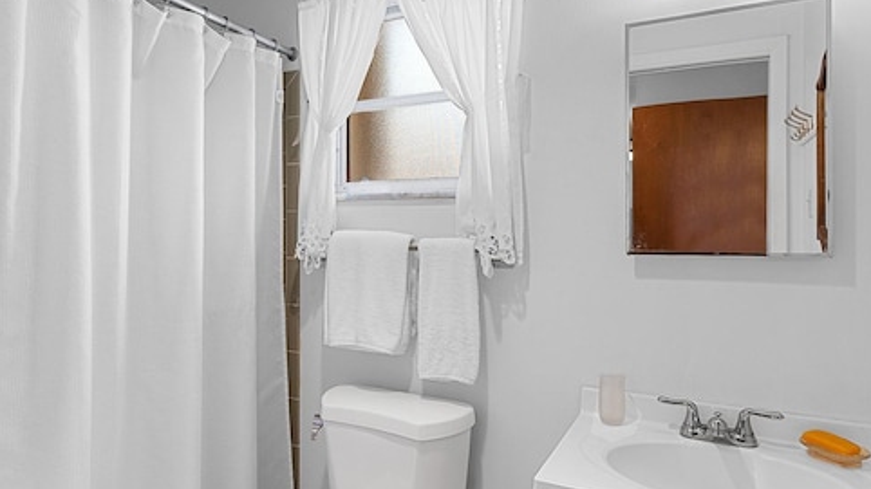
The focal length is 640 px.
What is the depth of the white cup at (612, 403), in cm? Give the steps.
Endpoints: (612, 373), (612, 426)
Actual span ~ 13.7 cm
Span in pixels = 426 - 373 = 53 px
Depth = focal length * actual span / span in pixels = 640 * 13.7 / 53 = 165.4 cm
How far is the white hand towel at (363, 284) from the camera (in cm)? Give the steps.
Endpoints: (367, 229), (368, 352)
Actual span ~ 38.3 cm
Span in pixels = sqrt((368 - 367)**2 + (352 - 229)**2) = 123 px
Depth = focal length * actual span / span in pixels = 640 * 38.3 / 123 = 199.3 cm
